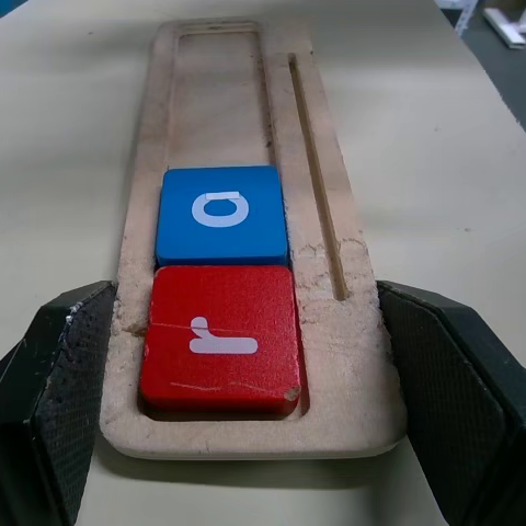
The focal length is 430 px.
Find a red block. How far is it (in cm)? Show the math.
Pixel: (220, 347)
Endpoints: (146, 340), (297, 340)
Span in the image = 297 - 146 = 151 px
Actual span ≈ 3.1 cm
Distance from the camera = focal length × actual span / span in the image = 430 × 3.1 / 151 = 8.8 cm
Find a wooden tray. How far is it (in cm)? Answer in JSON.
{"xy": [235, 93], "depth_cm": 14.9}
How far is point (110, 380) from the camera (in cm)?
8.6
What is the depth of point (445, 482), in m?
0.072
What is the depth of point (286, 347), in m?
0.088
